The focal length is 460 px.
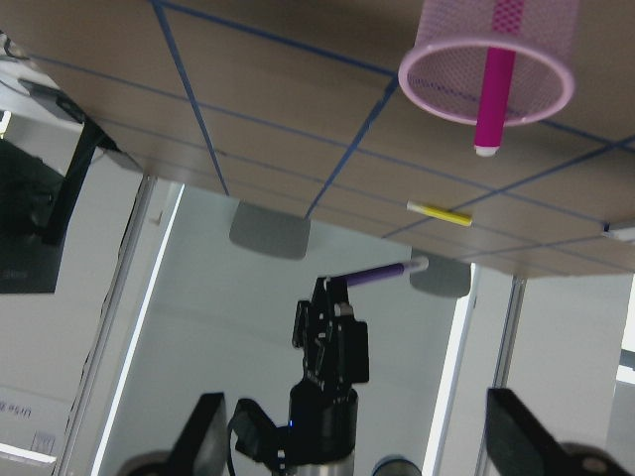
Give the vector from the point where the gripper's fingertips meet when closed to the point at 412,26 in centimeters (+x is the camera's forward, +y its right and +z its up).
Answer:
(20.9, 6.2, 22.7)

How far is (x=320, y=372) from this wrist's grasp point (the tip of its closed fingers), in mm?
394

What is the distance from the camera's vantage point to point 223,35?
456mm

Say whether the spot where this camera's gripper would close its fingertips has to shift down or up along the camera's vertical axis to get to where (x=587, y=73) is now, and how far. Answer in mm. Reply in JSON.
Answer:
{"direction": "up", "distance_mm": 191}

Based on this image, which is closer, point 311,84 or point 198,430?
point 198,430

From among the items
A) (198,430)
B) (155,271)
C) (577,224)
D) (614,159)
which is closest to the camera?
(198,430)

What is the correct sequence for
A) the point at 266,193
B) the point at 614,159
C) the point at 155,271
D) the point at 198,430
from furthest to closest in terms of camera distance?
the point at 155,271 → the point at 266,193 → the point at 614,159 → the point at 198,430

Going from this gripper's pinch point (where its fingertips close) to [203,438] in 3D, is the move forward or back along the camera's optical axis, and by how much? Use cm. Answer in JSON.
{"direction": "back", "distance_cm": 4.1}

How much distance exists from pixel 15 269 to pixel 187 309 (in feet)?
4.944

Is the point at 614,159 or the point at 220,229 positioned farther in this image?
the point at 220,229

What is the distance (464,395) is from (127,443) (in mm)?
1852

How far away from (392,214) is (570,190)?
461mm

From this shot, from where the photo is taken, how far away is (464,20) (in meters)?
0.210

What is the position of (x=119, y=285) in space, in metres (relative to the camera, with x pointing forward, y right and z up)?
(1.290, -0.559, -0.132)

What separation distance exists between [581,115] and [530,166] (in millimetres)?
155

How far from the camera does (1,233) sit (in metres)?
0.986

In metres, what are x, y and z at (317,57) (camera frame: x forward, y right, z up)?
(0.453, -0.003, 0.178)

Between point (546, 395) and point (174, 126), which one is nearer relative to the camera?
point (174, 126)

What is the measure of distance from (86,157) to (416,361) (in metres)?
2.062

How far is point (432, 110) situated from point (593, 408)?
3.007 m

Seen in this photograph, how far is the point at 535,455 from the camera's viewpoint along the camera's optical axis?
0.112 m

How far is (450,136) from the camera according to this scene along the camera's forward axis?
561mm

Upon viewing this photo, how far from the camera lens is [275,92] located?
1.837 ft

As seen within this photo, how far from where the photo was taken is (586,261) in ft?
3.421

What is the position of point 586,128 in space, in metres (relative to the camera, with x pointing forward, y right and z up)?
(0.458, 0.266, 0.109)

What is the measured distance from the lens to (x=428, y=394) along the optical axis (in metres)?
2.581

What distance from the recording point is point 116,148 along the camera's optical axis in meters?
1.166
